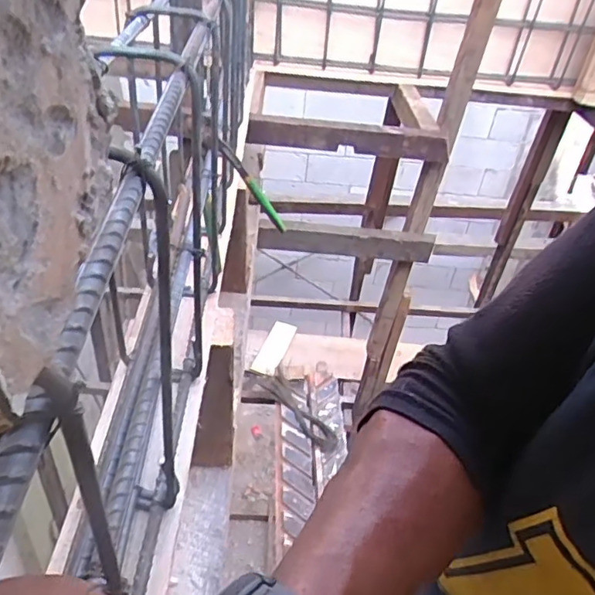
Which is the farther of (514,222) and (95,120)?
(514,222)

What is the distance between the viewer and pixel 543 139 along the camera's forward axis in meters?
1.961

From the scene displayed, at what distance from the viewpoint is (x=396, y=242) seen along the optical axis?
1506 mm

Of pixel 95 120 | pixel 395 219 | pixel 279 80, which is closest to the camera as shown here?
pixel 95 120

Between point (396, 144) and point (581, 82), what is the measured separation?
0.644 meters

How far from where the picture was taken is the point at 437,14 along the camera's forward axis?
1.637 metres

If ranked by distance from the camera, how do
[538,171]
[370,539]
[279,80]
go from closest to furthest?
[370,539] < [279,80] < [538,171]

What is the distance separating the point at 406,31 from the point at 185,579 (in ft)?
5.162

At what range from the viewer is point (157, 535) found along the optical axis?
460 millimetres

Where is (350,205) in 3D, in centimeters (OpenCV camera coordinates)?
(27.9, -48.6, 293.1)

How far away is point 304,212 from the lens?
2.893 meters

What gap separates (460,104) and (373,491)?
121.1cm

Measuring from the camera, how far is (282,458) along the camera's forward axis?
1729 mm

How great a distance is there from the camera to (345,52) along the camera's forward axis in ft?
5.622

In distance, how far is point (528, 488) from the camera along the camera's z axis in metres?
0.291

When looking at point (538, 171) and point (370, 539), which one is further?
point (538, 171)

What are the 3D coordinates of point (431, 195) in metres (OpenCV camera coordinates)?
(0.357, -0.270, 1.482)

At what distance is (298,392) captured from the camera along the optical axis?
1992 mm

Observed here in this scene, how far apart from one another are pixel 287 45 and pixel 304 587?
1782mm

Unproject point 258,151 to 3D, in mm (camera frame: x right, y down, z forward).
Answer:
(-117, -438, 1676)

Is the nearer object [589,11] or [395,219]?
[589,11]

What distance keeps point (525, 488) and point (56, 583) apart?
231 millimetres

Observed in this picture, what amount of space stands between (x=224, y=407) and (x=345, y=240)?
2.741 ft
